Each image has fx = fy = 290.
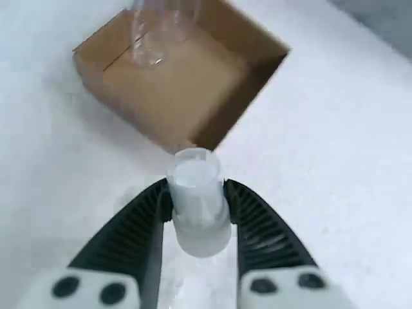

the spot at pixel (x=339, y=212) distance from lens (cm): 31.6
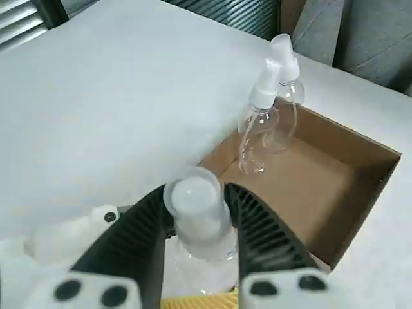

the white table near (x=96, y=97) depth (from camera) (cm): 43.8
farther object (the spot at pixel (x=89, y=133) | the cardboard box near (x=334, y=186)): spot at pixel (x=89, y=133)
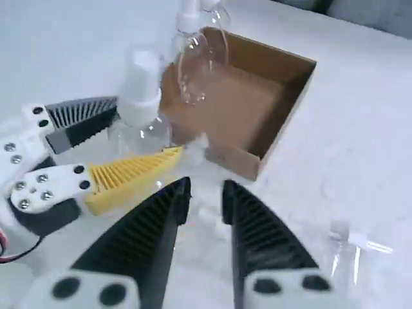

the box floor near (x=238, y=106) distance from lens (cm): 42.0
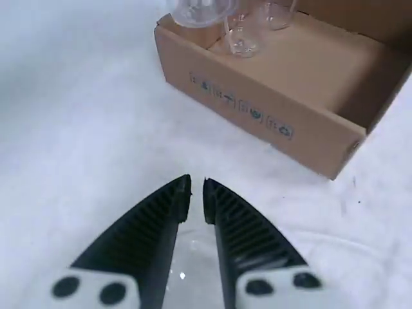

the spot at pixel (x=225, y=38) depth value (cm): 30.1
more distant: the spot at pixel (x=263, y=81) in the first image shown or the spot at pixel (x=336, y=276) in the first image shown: spot at pixel (x=263, y=81) in the first image shown
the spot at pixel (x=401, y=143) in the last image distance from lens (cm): 22.1
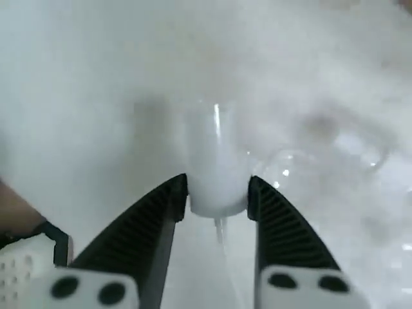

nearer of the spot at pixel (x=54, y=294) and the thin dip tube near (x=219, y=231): spot at pixel (x=54, y=294)
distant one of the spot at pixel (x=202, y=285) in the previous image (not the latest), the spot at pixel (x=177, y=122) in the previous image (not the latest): spot at pixel (x=177, y=122) in the previous image (not the latest)
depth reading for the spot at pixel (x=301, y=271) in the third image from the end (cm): 8.3
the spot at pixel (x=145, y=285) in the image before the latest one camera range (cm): 8.0
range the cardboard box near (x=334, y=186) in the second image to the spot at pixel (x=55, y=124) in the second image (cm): 37.4
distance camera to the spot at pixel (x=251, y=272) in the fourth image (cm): 8.4
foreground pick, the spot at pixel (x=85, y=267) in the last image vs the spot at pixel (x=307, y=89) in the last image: spot at pixel (x=85, y=267) in the last image
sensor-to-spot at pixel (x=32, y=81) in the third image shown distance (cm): 44.5
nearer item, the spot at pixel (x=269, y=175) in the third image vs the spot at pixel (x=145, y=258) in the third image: spot at pixel (x=145, y=258) in the third image
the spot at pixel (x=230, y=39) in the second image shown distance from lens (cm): 51.2
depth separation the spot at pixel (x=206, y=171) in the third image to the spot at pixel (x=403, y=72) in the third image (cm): 7.4
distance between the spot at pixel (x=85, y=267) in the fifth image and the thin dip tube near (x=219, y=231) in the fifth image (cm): 8.6
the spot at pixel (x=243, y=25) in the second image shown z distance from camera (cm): 98.7
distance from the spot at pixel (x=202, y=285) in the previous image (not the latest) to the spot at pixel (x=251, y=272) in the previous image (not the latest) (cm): 10.7
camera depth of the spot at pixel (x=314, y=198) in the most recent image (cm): 15.1
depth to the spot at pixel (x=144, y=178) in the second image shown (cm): 34.5
